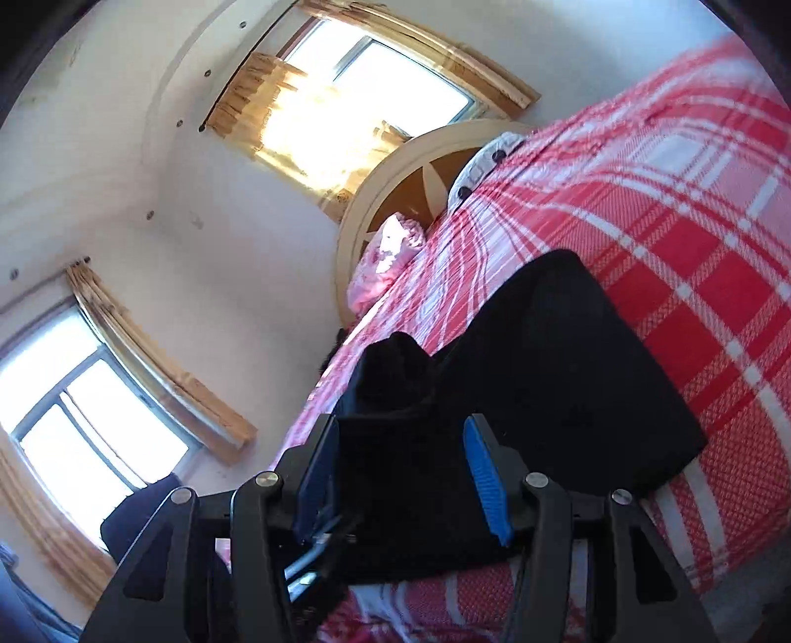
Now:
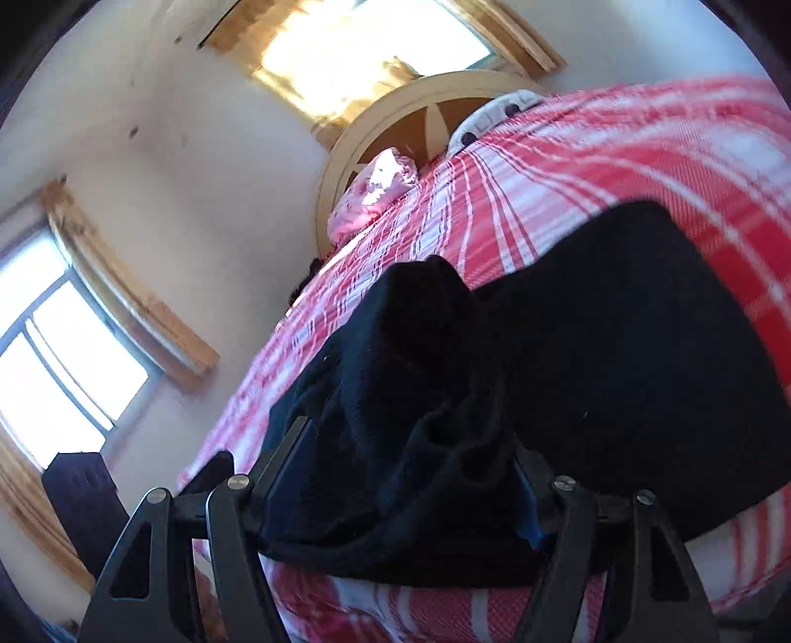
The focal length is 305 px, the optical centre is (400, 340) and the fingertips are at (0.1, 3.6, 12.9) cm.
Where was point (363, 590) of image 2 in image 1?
[374, 593]
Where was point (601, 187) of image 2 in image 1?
[543, 237]
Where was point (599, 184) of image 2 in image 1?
[544, 234]
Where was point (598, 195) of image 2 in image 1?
[538, 247]
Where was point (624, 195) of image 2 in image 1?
[554, 244]
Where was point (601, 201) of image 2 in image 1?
[539, 253]
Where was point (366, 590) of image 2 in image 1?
[376, 592]
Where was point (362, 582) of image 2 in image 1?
[373, 586]
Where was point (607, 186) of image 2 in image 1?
[549, 240]
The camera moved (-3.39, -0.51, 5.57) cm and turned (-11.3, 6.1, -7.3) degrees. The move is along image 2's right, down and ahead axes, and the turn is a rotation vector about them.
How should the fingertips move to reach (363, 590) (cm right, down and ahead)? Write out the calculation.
Same point in image 1: (374, 593)
Lens distortion: large, but it mostly cancels out here
Without the rotation = (374, 593) rotated by (11.3, -6.1, 7.3) degrees = (321, 502)
Shift in y = 502 − 590 = -88 px
Pixels from centre = 502 − 340 = 162 px
Depth = (focal length × move down − pixels from centre × move ahead) ÷ shift = (305 × (-0.51) − 162 × 5.57) ÷ (-88) = (-155.55 − 902.34) ÷ (-88) = -1057.89 ÷ (-88) = 12.0 cm
Right of the camera ≈ -1.9 cm
Down from the camera ≈ 13.2 cm
Offset = (right, down, depth) − fingertips = (-1.9, 13.2, 12.0) − (0.1, 3.6, 12.9) = (-2.0, 9.6, -0.9) cm
Between the fingers? no
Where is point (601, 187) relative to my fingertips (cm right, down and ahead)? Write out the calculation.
Same point in image 1: (543, 237)
Lens distortion: too large to triangulate
Depth ≈ 17.9 cm
Right of the camera ≈ 15.9 cm
Down from the camera ≈ -12.2 cm
Offset = (right, down, depth) − fingertips = (15.9, -12.2, 17.9) − (0.1, 3.6, 12.9) = (15.8, -15.8, 5.0) cm
Between the fingers? no
